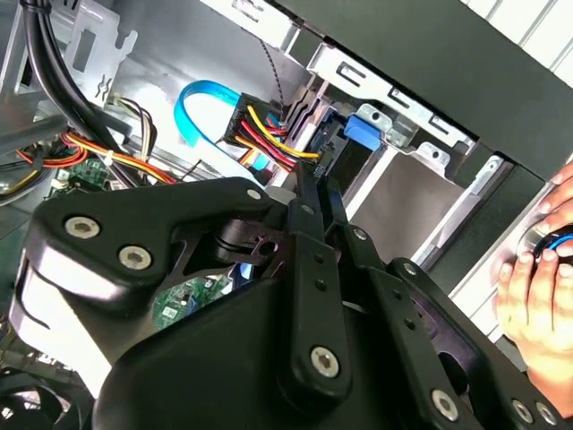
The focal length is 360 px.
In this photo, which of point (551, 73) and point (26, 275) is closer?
point (26, 275)

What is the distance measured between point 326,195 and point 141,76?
0.226 m

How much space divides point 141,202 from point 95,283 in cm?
2.5

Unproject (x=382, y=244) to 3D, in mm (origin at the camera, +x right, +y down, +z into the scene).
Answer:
(72, 23, 261)

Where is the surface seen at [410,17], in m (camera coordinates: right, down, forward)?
(0.046, -0.073, 0.130)

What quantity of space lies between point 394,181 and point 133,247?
244 mm

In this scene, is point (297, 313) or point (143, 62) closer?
point (297, 313)

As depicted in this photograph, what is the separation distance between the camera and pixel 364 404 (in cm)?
6.8

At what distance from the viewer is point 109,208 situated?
7.8cm

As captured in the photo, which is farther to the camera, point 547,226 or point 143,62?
point 547,226

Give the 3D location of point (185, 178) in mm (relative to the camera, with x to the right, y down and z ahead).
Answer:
(-93, -32, 331)

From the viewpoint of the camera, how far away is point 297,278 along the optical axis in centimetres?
8.2

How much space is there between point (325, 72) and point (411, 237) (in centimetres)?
12.9

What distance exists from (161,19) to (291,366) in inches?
11.67

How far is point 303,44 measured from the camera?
0.137 meters

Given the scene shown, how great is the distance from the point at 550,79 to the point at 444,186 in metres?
0.080

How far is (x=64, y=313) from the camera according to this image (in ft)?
0.222

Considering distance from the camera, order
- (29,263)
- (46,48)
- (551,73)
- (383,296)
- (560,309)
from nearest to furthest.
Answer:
(29,263)
(383,296)
(551,73)
(46,48)
(560,309)

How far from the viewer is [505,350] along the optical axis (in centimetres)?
44.7

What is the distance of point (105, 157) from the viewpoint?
216 millimetres

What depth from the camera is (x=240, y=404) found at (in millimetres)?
58

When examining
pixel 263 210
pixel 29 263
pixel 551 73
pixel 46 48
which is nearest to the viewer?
pixel 29 263

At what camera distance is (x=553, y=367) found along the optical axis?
1.331ft
